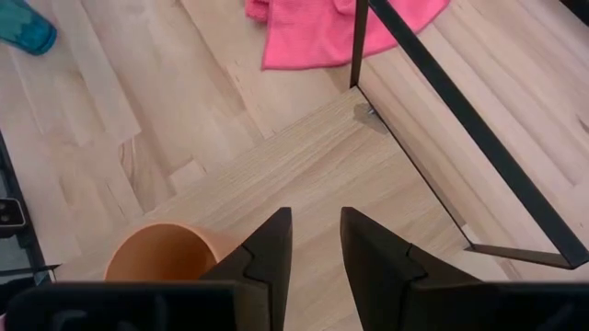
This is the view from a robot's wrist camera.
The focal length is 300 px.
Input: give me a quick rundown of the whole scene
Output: A wrist camera looks down at a light wood surface, with the dark gripper fingers at the bottom of the frame. An orange cup sits at the lower left, next to a wooden board with a black frame on its right. A pink cloth lies at the top and a teal object is partly visible in the top left corner.
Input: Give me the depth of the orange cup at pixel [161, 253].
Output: Estimated at 0.239 m.
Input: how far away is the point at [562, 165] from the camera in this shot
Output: Estimated at 0.323 m.
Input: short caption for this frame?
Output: Gripper above a wooden work surface
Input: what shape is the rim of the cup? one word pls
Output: Round
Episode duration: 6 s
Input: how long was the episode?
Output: The episode lasted 6 seconds.
